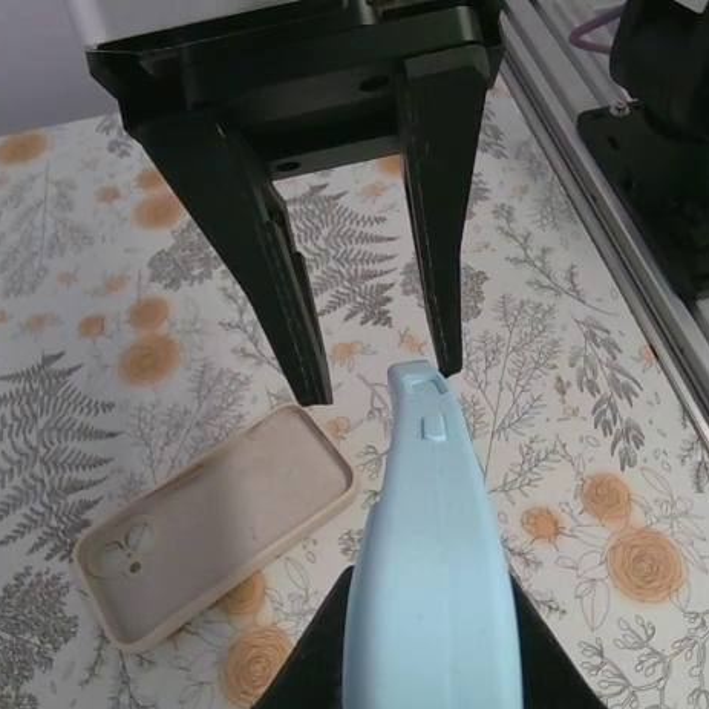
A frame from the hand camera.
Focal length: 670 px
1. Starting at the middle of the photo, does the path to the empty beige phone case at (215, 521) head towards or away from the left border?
towards
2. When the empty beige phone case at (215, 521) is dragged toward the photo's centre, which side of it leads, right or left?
right
